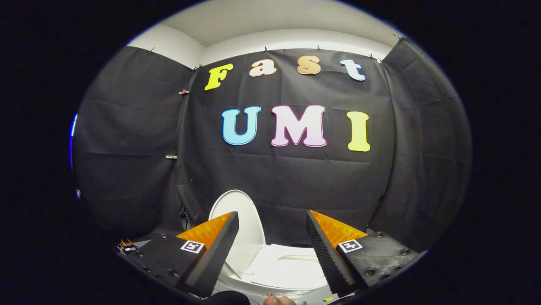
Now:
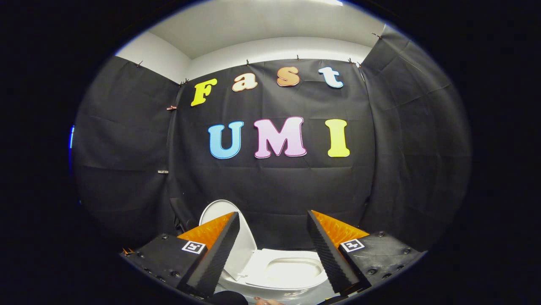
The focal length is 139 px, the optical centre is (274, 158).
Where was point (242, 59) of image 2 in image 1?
[260, 47]
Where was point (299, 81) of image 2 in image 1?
[320, 71]
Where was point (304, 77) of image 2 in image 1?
[326, 67]
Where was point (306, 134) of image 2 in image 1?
[326, 124]
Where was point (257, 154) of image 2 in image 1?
[273, 141]
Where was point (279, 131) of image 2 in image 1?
[298, 119]
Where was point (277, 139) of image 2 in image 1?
[296, 127]
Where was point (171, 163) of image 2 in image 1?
[181, 148]
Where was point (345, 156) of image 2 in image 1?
[365, 151]
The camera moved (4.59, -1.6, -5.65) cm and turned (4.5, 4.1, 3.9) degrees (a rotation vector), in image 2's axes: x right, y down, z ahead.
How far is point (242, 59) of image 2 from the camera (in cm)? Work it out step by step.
Same point in image 1: (260, 47)
Lens distortion: too large to triangulate
Estimated depth ≈ 122.9 cm
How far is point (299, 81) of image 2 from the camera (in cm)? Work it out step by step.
Same point in image 1: (320, 71)
Lens distortion: too large to triangulate
Estimated depth ≈ 102.7 cm
